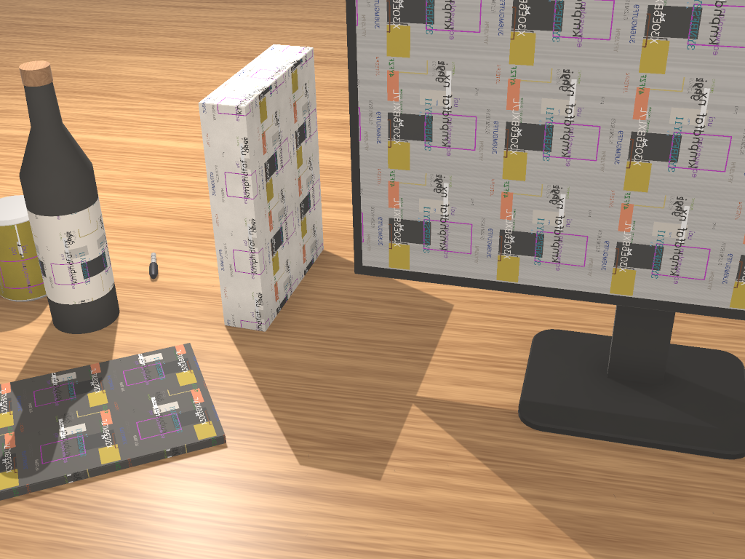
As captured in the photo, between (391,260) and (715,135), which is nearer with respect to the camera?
(715,135)

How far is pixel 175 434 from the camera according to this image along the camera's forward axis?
2.966ft

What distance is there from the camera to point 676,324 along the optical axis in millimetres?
1067

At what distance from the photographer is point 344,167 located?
4.771ft

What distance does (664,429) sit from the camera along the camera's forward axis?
0.896 metres

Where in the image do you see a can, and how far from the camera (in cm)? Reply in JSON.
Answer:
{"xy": [18, 253], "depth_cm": 109.6}

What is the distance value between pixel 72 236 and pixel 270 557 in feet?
1.409

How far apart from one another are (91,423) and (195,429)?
10.4 cm

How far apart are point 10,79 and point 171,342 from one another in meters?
1.028

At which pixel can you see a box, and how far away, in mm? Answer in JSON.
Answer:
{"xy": [263, 183], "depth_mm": 1003}

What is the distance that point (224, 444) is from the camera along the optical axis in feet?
2.967

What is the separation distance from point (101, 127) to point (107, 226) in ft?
1.246

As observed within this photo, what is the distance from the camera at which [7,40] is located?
6.774 ft

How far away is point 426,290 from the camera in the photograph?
1.140 meters

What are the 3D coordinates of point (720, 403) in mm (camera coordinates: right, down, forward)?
(343, 122, 928)

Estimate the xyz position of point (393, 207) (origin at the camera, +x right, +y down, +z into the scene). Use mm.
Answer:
(21, -71, 919)

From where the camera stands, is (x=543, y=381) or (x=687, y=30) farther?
(x=543, y=381)

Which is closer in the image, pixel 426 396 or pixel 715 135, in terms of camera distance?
pixel 715 135

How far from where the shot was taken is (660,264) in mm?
878
